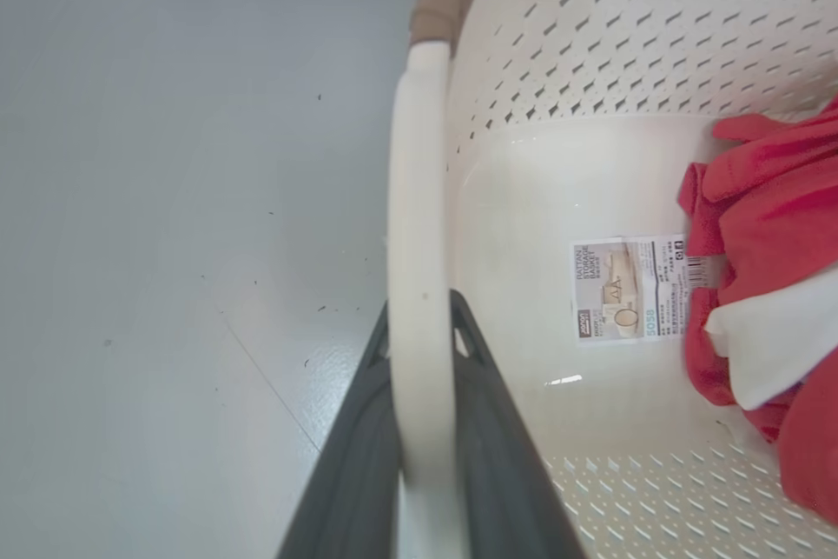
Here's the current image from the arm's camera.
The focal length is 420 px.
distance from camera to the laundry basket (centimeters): 15.9
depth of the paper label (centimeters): 23.1
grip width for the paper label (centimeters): 7.6
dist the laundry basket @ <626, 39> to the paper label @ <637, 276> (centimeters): 12.7
